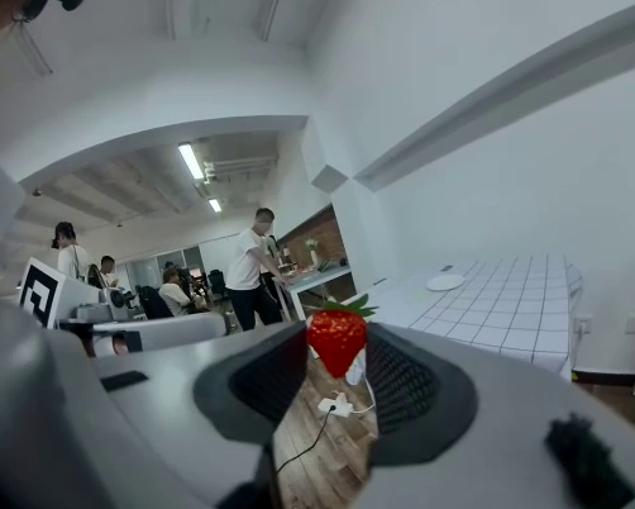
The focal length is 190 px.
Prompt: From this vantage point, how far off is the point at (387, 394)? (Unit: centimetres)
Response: 8.4

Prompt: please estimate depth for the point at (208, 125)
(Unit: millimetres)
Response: 1243

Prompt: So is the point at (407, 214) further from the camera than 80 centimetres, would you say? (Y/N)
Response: Y

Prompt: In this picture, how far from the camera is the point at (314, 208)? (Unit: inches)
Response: 96.0

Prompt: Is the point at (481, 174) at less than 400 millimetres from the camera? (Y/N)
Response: N

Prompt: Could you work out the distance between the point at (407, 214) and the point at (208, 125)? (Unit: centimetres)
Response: 170.3

